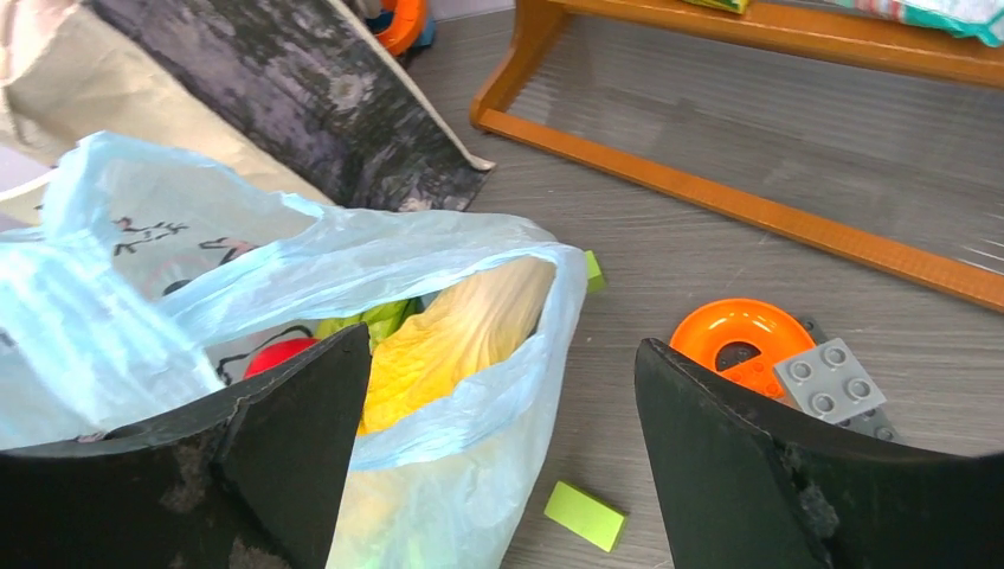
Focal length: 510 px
The real-world width of the green brick at (584,515) is close to 2.8 centimetres.
The longest side of the green brick at (584,515) is approximately 5.1 centimetres.
The actual distance between the grey brick at (828,378) and the yellow vegetable at (463,338) is close to 22.3 centimetres.
